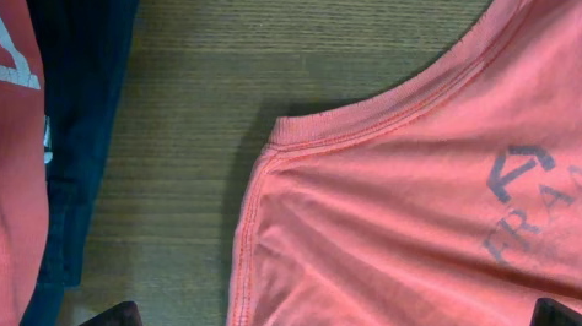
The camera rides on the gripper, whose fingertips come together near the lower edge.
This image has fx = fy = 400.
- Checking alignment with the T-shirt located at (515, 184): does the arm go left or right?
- Right
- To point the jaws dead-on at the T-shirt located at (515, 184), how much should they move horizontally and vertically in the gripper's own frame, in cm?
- 10 cm to the right and 3 cm down
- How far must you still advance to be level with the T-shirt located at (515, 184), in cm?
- 14 cm
